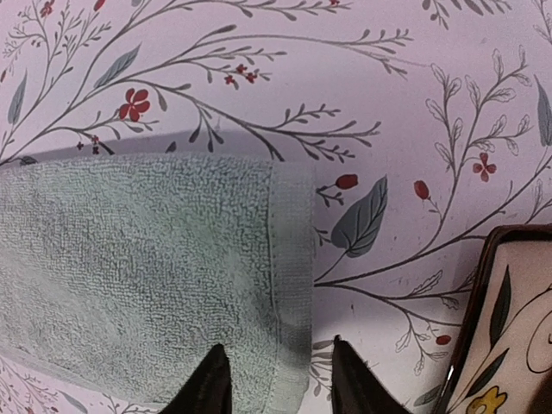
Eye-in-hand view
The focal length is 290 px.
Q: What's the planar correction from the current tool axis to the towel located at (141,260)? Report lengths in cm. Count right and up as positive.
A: -5.6, 2.1
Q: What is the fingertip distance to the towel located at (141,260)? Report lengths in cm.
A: 6.5
